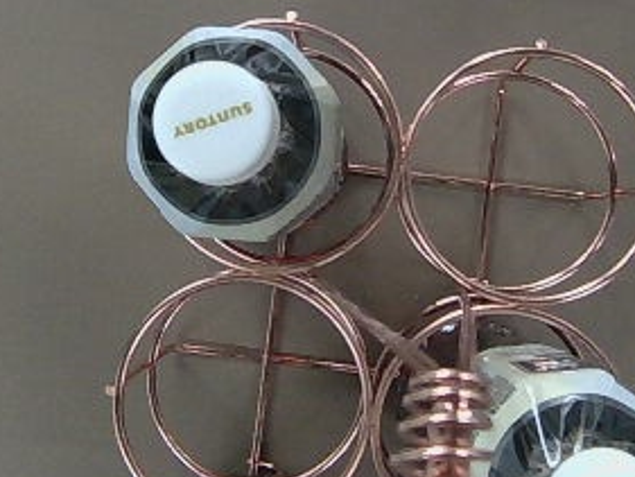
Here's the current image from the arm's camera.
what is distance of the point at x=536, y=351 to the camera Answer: About 34.5 cm
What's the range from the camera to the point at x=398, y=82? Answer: About 46.6 cm
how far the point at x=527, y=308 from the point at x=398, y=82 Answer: About 11.4 cm
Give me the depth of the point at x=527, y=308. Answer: About 45.7 cm
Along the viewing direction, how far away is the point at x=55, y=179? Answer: About 47.2 cm
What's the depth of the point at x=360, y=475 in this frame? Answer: About 46.7 cm
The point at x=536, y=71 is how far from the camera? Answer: About 46.5 cm
